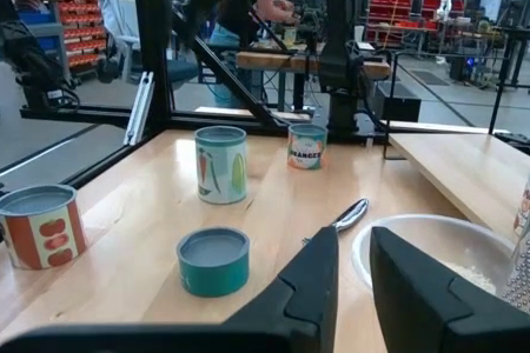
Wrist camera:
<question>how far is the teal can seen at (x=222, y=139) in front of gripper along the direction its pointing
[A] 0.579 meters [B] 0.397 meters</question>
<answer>B</answer>
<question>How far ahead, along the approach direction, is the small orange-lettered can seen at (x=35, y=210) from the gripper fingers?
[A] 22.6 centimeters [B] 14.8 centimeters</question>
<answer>A</answer>
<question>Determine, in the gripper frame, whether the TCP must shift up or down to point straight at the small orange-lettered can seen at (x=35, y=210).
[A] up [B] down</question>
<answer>B</answer>
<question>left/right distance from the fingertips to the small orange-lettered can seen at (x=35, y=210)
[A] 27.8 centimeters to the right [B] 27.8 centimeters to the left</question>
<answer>B</answer>
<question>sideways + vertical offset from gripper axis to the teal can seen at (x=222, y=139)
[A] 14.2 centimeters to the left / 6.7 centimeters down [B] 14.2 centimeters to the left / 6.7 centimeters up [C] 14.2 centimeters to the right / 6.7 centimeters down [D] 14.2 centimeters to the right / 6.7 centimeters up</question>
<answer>A</answer>
